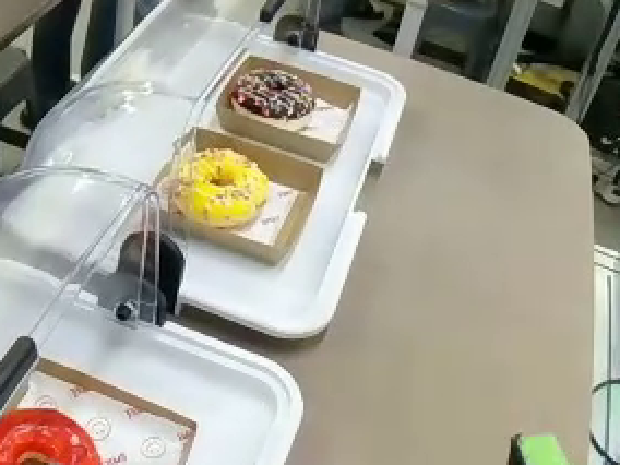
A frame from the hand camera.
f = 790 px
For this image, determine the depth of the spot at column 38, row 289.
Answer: 0.421 metres
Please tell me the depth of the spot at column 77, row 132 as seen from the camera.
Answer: 0.545 metres
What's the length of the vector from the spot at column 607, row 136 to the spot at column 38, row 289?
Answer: 2.509 metres
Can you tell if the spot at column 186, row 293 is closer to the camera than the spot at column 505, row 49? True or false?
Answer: True
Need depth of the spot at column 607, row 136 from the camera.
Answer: 2.603 metres
